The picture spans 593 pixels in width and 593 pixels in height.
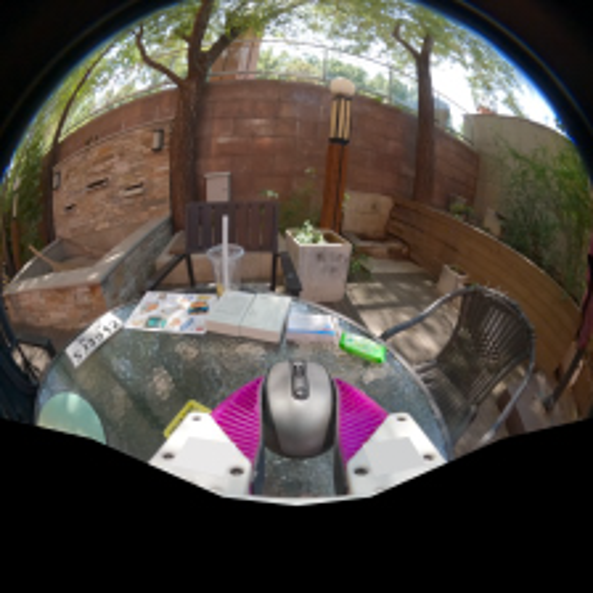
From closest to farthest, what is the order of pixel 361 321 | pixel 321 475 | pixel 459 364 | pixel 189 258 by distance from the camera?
1. pixel 321 475
2. pixel 459 364
3. pixel 189 258
4. pixel 361 321

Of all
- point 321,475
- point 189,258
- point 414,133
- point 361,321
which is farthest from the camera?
point 414,133

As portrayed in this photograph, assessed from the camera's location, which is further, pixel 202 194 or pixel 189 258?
pixel 202 194

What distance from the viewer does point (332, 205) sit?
2053 millimetres

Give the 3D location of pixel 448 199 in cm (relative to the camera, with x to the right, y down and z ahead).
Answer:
(300.7, -189.7, 355.2)

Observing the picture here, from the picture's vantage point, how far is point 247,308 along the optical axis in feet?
1.554

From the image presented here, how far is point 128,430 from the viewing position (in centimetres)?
22.3

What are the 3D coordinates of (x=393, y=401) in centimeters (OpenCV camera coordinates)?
(15.7, 17.2, 32.6)

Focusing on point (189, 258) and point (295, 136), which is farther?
point (295, 136)

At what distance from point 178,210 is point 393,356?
302.5cm

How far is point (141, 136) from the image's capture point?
6.291ft

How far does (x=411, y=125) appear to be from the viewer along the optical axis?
107.23 inches

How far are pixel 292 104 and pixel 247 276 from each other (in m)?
2.540

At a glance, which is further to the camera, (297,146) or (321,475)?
(297,146)

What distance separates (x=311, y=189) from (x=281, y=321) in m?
3.088

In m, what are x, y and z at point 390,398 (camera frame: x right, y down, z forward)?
(0.153, 0.168, 0.331)

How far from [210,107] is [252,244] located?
106.27 inches

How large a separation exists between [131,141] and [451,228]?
167.16 inches

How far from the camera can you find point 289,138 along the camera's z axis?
268.2 cm

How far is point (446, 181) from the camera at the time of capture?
3.348 meters

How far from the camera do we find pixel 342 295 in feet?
6.404

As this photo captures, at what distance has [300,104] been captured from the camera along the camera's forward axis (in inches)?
95.08

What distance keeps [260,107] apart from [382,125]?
6.153ft
